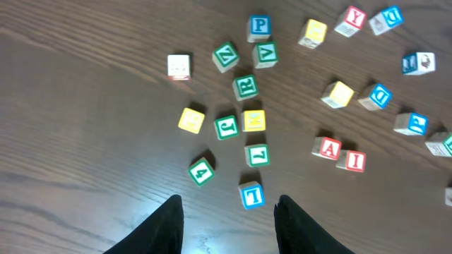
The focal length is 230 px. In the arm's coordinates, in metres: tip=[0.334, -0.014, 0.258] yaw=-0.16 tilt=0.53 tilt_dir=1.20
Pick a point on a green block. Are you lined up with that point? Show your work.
Green block: pixel (201, 172)
Spot straight below the gripper: (206, 160)
Offset right in the picture ≈ -0.007 m
Offset up in the picture ≈ -0.016 m
Picture right, in the arm's axes = (cos(yaw), sin(yaw)) = (cos(-0.16), sin(-0.16)) = (0.987, -0.159)
Picture up, in the arm's axes = (-sin(yaw), cos(yaw)) = (0.159, 0.987)
Move = offset right * picture right + offset up * picture up = -0.007 * (0.987, -0.159) + (-0.016) * (0.159, 0.987) = (-0.009, -0.015) m
Target = tip + move = (0.334, -0.014) + (-0.009, -0.015) = (0.325, -0.029) m
Distance to move = sqrt((-0.009)^2 + (-0.015)^2) = 0.017 m
Lined up (within 0.02 m)? 0.017 < 0.02, so yes
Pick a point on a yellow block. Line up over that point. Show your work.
Yellow block: pixel (192, 118)
Spot straight below the gripper: (206, 160)
Offset right in the picture ≈ -0.022 m
Offset up in the picture ≈ 0.060 m
Picture right, in the arm's axes = (cos(yaw), sin(yaw)) = (cos(-0.16), sin(-0.16)) = (0.987, -0.159)
Picture up, in the arm's axes = (-sin(yaw), cos(yaw)) = (0.159, 0.987)
Move = offset right * picture right + offset up * picture up = -0.022 * (0.987, -0.159) + 0.060 * (0.159, 0.987) = (-0.012, 0.063) m
Target = tip + move = (0.334, -0.014) + (-0.012, 0.063) = (0.322, 0.049) m
Distance to move = sqrt((-0.012)^2 + 0.063^2) = 0.064 m
Lined up already (within 0.02 m)? 0.064 >= 0.02, so no
